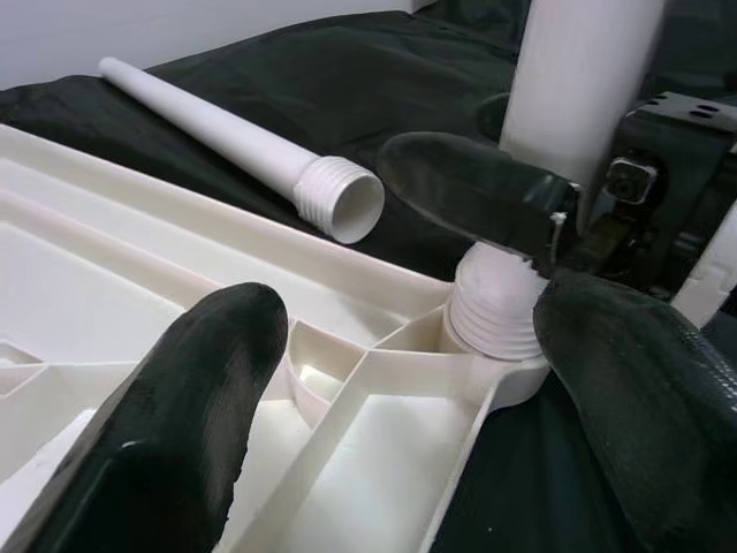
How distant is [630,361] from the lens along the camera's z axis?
71mm

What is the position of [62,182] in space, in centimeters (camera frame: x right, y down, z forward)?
(-20.9, -6.3, 30.9)

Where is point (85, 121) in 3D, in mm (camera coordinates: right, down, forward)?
(-254, -136, 405)

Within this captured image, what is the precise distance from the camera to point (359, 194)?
276mm

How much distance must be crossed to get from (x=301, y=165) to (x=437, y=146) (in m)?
0.157

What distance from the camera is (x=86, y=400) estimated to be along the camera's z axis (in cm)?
17.6

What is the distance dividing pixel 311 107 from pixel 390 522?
0.406 metres

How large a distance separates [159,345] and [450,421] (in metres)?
0.145

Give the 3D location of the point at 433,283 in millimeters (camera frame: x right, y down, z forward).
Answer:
(26, 4, 214)

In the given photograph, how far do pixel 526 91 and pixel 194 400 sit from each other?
4.79 inches

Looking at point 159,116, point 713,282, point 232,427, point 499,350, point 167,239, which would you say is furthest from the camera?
point 159,116

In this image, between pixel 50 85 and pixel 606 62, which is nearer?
pixel 606 62

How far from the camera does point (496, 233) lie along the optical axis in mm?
128

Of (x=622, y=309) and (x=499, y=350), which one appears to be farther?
(x=499, y=350)

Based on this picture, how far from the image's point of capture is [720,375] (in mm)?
61

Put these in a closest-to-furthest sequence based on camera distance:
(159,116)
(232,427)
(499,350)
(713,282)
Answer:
1. (232,427)
2. (713,282)
3. (499,350)
4. (159,116)

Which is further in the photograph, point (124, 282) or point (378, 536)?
point (124, 282)

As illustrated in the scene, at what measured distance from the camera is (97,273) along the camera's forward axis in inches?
9.78

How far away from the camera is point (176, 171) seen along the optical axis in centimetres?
34.5

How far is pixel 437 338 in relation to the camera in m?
0.207

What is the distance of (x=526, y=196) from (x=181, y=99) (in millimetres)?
340

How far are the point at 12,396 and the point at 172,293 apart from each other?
0.083 m

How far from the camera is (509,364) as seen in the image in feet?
0.595
